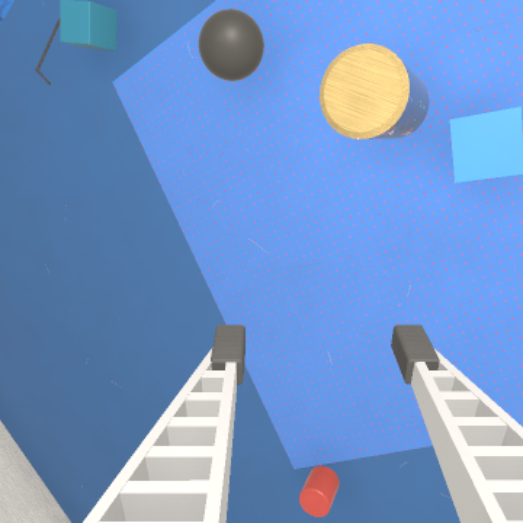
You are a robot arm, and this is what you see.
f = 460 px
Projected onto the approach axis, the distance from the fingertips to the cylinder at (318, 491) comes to 22 centimetres.
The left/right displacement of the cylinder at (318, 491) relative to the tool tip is 4 centimetres right.
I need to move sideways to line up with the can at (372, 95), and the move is 5 centimetres right.
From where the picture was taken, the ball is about 38 centimetres away.
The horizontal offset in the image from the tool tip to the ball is 4 centimetres left.
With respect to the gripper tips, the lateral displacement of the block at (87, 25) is 19 centimetres left.
